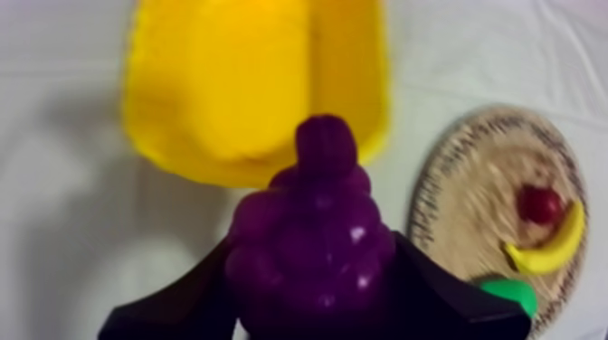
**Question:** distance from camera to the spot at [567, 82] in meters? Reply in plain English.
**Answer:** The z-distance from the camera to the spot at [567, 82] is 0.424 m.

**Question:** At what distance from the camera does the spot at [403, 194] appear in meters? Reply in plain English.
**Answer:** The estimated depth of the spot at [403, 194] from the camera is 0.366 m.

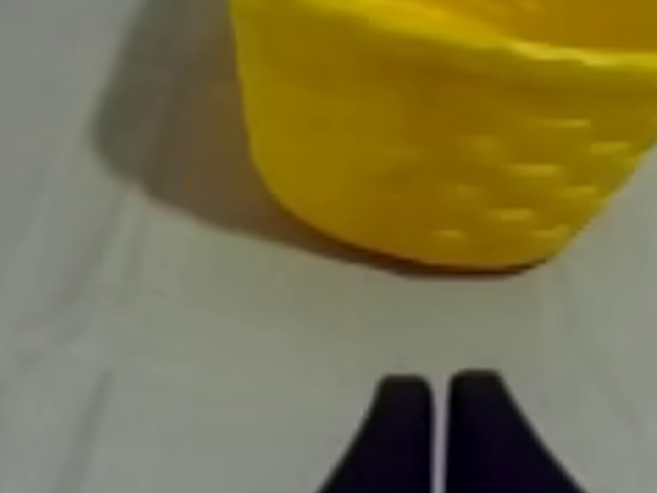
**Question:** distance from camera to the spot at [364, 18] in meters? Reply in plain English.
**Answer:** The z-distance from the camera to the spot at [364, 18] is 0.341 m.

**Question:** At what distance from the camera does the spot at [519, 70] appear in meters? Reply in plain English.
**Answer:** The estimated depth of the spot at [519, 70] from the camera is 0.349 m.

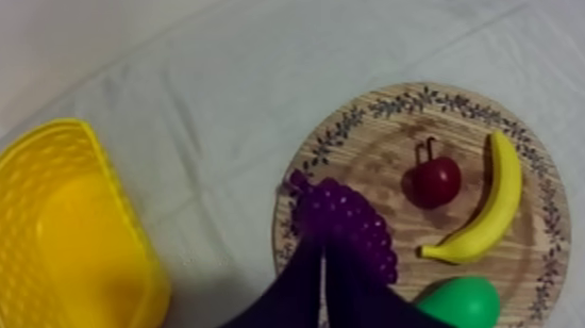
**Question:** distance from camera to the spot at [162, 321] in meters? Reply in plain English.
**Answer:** The z-distance from the camera to the spot at [162, 321] is 0.395 m.

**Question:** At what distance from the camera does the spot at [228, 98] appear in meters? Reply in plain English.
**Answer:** The estimated depth of the spot at [228, 98] from the camera is 0.468 m.

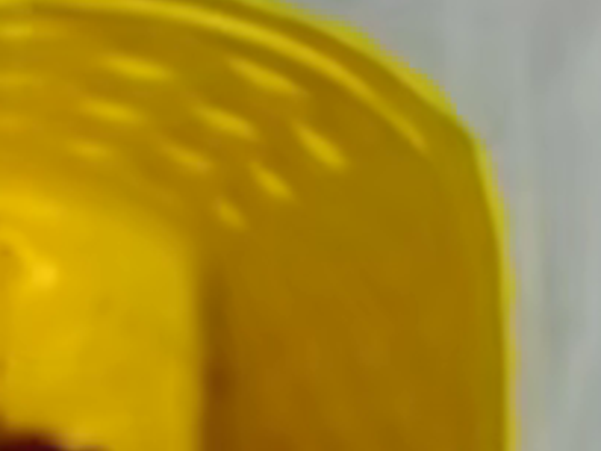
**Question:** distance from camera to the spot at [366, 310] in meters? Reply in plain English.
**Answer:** The z-distance from the camera to the spot at [366, 310] is 0.270 m.

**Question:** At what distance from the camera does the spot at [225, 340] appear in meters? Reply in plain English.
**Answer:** The estimated depth of the spot at [225, 340] from the camera is 0.320 m.

